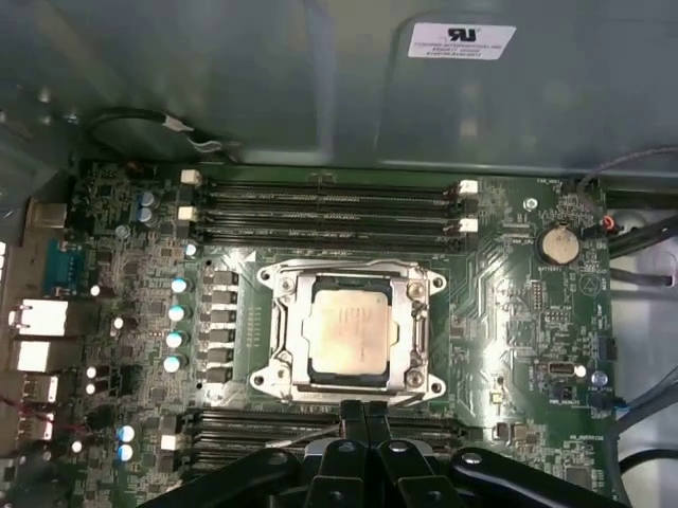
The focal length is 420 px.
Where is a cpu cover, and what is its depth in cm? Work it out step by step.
Position in the image: (291, 330)
Endpoints: (271, 328), (428, 333)
Size in the image = √((428 - 271)² + (333 - 328)²) = 157 px
True size ≈ 8.3 cm
Distance = focal length · true size / size in the image = 420 · 8.3 / 157 = 22.2 cm
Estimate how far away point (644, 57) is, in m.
0.13
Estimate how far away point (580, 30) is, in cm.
12.1
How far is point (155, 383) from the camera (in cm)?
22.3
